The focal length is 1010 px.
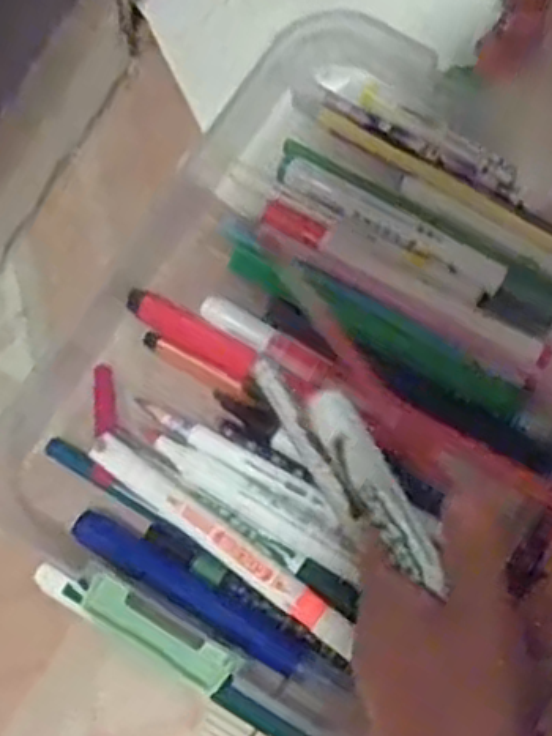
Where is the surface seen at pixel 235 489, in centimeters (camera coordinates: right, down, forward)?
(-1.7, 5.4, 44.5)

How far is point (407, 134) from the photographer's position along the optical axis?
490mm

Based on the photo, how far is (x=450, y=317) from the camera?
46.1 cm

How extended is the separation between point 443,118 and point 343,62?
5.7 cm

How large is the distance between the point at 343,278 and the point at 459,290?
0.178 ft

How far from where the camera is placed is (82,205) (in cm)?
51.0

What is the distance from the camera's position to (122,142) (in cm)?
51.6

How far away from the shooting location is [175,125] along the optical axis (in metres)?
0.52

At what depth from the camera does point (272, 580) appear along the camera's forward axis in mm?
423

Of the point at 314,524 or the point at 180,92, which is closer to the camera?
the point at 314,524

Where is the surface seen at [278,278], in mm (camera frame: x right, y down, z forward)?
(2, -41, 474)

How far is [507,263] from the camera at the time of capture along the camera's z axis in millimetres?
466

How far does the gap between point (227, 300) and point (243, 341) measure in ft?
0.07

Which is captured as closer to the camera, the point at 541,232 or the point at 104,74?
the point at 541,232

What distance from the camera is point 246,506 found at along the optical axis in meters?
0.44

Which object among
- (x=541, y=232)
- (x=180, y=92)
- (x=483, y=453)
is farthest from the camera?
(x=180, y=92)

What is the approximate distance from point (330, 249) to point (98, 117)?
0.14 m

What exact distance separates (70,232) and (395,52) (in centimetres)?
17.8

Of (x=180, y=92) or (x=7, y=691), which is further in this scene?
(x=180, y=92)

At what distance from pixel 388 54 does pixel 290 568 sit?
9.70 inches

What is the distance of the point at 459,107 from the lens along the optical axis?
1.573 feet

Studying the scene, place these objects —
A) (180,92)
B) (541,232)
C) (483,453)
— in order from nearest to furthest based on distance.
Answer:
(483,453), (541,232), (180,92)

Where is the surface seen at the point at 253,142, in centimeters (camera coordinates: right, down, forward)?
(-1.0, -10.9, 50.3)
